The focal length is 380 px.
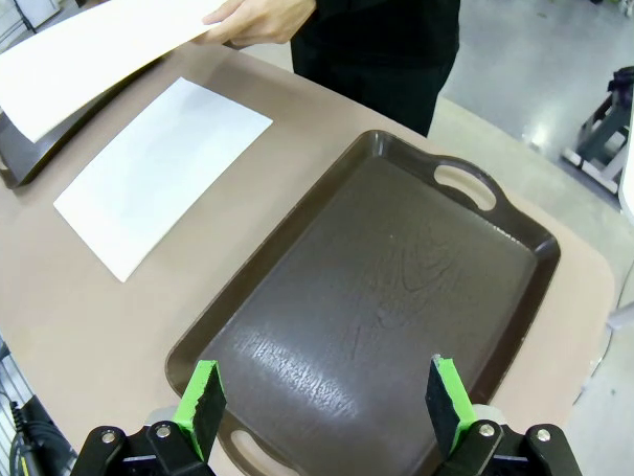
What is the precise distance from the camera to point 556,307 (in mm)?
376

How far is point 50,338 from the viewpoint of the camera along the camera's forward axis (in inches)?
15.41

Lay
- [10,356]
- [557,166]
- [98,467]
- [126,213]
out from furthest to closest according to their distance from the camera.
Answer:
[557,166], [10,356], [126,213], [98,467]

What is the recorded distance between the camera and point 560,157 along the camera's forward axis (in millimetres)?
1621

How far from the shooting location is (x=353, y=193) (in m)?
0.447

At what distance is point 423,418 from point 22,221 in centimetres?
63.5

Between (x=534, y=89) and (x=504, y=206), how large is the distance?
196.6cm

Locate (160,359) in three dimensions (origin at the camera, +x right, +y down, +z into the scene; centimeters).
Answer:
(-17.1, 13.1, 37.3)

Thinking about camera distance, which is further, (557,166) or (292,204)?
(557,166)

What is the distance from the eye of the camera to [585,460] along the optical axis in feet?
3.321

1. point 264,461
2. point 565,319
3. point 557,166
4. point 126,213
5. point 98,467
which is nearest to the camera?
point 98,467

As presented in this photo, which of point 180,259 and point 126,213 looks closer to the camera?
point 180,259

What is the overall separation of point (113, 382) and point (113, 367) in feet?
0.056

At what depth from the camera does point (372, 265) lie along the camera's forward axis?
40.6 centimetres

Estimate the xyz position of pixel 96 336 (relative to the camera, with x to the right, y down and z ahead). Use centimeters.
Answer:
(-26.5, 11.5, 39.0)

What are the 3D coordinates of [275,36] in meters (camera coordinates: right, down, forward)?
(-0.044, -0.213, 0.358)

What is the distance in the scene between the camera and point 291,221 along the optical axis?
417 mm

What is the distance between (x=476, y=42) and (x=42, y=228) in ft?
8.021

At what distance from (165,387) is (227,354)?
8.0cm

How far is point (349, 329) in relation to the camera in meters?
0.377

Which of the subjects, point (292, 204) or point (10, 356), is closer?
point (292, 204)

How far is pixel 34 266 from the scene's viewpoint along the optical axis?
1.443ft

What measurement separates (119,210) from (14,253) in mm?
214
